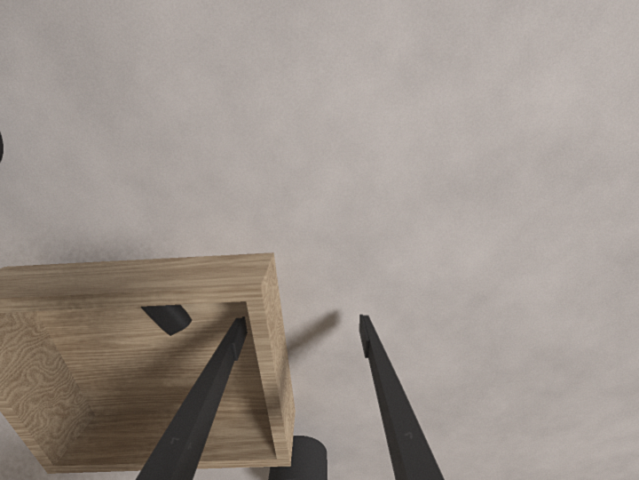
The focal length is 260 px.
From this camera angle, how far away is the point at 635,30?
110mm

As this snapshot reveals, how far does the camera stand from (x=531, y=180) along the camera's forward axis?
13.3 cm

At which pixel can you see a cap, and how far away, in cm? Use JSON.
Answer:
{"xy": [303, 461], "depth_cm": 19.3}

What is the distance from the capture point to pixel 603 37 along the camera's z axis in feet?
0.36

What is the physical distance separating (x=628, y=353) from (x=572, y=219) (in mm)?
121

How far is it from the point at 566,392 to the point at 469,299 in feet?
0.40

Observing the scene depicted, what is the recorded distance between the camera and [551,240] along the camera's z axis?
146mm

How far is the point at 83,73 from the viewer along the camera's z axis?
11.6 centimetres

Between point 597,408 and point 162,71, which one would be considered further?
point 597,408

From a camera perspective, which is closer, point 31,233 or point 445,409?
point 31,233

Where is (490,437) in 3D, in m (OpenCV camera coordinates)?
(0.140, 0.161, 0.210)

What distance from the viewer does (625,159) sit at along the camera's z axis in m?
0.13

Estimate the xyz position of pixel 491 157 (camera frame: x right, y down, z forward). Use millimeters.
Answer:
(86, -41, 129)

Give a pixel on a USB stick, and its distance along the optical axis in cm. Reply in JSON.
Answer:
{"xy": [169, 317], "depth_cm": 15.0}

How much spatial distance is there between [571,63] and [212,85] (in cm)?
16.1

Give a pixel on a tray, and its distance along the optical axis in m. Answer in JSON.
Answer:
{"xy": [138, 372], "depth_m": 0.180}

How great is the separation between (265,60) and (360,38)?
4.2 cm

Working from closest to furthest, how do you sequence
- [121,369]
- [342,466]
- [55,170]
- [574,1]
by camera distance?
1. [574,1]
2. [55,170]
3. [121,369]
4. [342,466]

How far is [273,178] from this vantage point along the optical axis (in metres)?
0.13

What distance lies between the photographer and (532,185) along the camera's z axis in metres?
0.13
